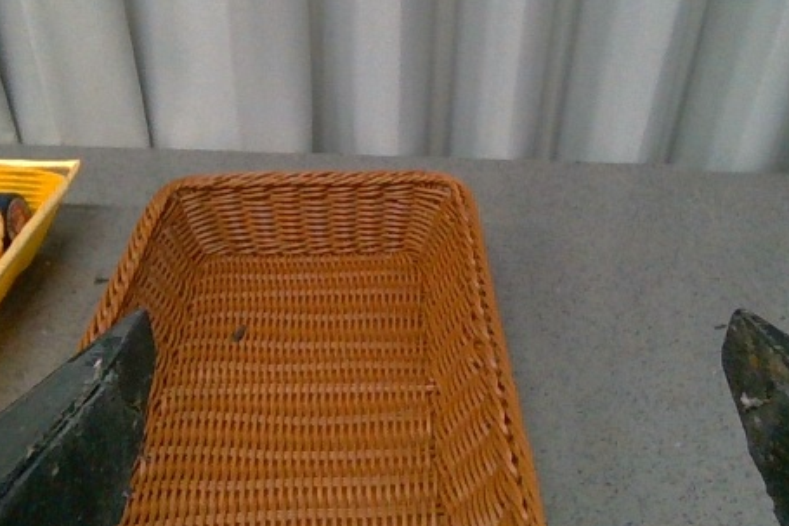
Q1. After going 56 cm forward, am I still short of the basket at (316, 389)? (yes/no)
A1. no

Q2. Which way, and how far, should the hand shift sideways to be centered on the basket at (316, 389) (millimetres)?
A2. left: 41 mm

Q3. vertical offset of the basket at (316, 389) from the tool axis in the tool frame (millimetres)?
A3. down: 262 mm

